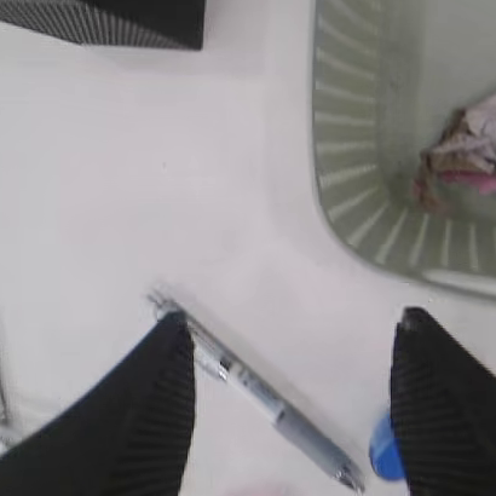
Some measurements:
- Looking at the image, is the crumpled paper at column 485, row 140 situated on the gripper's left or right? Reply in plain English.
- Pretty sure it's right.
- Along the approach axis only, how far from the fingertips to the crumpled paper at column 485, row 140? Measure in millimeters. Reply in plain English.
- 141mm ahead.
